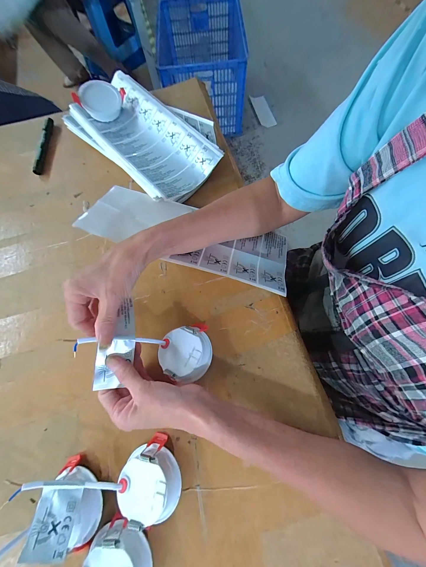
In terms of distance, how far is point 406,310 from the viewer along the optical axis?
191 mm

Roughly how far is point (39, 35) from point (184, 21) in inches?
41.68

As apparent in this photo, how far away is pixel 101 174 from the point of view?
432mm

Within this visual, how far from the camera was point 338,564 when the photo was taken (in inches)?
9.20

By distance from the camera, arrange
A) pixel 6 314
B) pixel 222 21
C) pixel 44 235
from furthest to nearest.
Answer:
pixel 222 21 > pixel 44 235 > pixel 6 314

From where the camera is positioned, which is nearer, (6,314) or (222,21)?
(6,314)

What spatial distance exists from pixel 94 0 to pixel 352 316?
2206 millimetres

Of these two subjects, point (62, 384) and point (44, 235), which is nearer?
point (62, 384)

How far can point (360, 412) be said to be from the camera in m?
0.356

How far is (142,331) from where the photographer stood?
323 mm

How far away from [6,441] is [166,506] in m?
0.224

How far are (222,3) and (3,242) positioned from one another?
2048 millimetres

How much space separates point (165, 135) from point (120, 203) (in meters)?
0.169

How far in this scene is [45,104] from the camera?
1.049 m

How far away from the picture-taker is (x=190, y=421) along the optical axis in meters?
0.220

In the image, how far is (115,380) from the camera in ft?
0.832

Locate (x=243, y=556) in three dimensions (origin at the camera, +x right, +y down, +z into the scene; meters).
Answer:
(0.033, 0.294, 0.242)

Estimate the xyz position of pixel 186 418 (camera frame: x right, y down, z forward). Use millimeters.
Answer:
(-26, 132, 220)

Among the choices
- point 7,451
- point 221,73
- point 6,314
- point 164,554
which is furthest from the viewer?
point 221,73

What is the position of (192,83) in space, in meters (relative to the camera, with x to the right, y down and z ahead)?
(-0.046, -0.444, 0.499)

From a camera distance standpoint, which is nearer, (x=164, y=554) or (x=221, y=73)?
(x=164, y=554)

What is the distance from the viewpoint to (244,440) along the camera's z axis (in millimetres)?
217

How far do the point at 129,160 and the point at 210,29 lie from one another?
1917 mm
